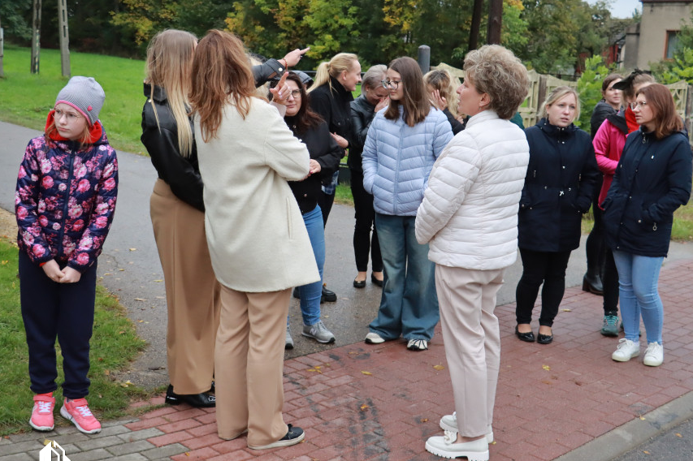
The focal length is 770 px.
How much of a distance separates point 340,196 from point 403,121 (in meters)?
6.21

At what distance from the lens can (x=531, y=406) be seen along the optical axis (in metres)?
4.94

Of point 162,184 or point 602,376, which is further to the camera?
point 602,376

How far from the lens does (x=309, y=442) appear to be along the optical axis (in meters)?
4.26

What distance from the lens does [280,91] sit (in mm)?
4715

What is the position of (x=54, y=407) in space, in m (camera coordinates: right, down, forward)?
(-1.65, 1.00, 4.34)

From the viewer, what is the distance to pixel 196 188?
424 centimetres

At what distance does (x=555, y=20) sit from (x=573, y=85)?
4205 cm

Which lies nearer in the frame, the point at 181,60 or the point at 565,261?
the point at 181,60

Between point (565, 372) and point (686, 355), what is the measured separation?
3.80 ft

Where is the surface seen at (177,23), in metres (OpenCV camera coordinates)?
(-14.51, -17.75, 66.32)

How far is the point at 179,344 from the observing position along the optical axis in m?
4.53

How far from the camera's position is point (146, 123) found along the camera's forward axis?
422 centimetres

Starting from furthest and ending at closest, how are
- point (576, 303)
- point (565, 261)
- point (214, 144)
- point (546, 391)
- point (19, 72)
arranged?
point (19, 72) > point (576, 303) > point (565, 261) > point (546, 391) > point (214, 144)

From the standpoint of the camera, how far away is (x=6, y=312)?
558 cm

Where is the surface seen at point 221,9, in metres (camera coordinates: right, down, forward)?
(-10.08, -17.84, 62.26)

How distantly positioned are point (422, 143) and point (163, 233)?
2153 mm

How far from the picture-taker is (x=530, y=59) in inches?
2044

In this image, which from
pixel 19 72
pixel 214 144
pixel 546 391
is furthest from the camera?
pixel 19 72

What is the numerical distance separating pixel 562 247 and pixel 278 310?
9.29 ft

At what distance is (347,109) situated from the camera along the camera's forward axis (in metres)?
6.87

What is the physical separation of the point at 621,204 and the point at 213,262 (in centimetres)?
320

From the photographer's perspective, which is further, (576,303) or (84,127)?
(576,303)
